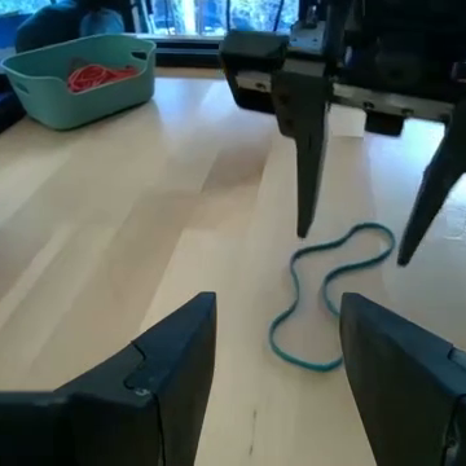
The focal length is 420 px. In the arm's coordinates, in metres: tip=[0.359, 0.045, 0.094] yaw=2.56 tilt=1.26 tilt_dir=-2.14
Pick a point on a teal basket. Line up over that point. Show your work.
Teal basket: at (53, 104)
Where the gripper would land: below the picture
Offset right in the picture ≈ -0.199 m
Offset up in the picture ≈ 0.328 m
Picture right, in the arm's axes = (cos(yaw), sin(yaw)) = (cos(2.56), sin(2.56)) = (-0.836, 0.549)
Picture up, in the arm's axes = (-sin(yaw), cos(yaw)) = (-0.549, -0.836)
Move = offset right × picture right + offset up × picture up = -0.199 × (-0.836, 0.549) + 0.328 × (-0.549, -0.836) = (-0.014, -0.383) m
New position = tip + move = (0.359, 0.045) + (-0.014, -0.383) = (0.345, -0.338) m
Length of the move = √((-0.014)² + (-0.383)²) = 0.383 m
Lined up already (within 0.02 m)? 0.383 ≥ 0.02, so no
